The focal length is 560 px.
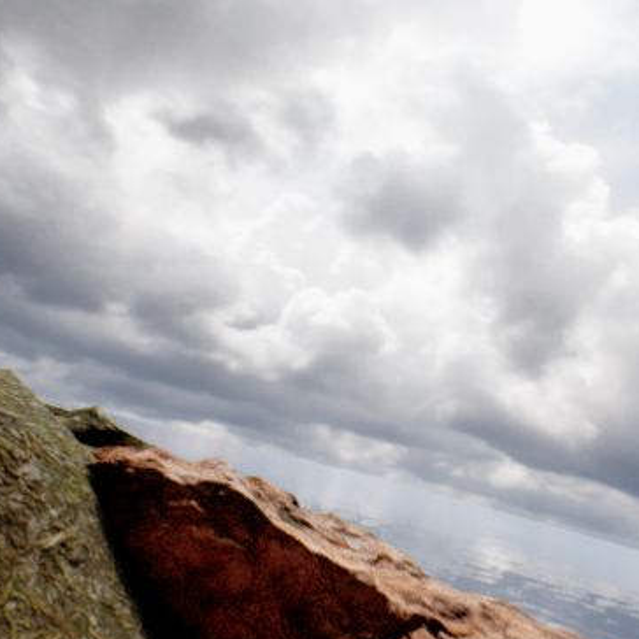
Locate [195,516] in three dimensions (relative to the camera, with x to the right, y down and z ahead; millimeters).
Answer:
(-7591, 12590, 41065)

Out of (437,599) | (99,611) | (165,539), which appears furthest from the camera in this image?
(437,599)

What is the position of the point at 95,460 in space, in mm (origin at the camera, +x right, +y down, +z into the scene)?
(-14965, 9320, 43738)

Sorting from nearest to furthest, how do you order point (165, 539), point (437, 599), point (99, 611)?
point (99, 611), point (165, 539), point (437, 599)

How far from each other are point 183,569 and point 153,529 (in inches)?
125

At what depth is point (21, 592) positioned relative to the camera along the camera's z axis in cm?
3049

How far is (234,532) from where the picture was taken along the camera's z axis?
1612 inches

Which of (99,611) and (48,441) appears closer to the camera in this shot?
(99,611)

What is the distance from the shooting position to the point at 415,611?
45.4m

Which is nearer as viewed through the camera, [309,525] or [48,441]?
[48,441]

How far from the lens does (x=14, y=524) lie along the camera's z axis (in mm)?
33203

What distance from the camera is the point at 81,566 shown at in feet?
114

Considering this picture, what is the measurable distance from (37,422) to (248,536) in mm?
15797

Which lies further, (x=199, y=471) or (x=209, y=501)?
(x=199, y=471)

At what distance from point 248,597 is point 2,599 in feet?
46.9

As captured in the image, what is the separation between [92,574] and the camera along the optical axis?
3477 centimetres

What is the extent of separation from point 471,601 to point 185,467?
27.8 meters

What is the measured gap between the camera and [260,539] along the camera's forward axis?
4070cm

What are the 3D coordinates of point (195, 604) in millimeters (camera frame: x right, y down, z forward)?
(-6959, 16955, 38756)

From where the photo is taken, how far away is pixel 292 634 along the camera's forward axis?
38.1m

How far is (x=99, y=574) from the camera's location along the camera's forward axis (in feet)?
116

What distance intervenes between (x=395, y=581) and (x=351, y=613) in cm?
964

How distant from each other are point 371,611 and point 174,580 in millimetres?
13862
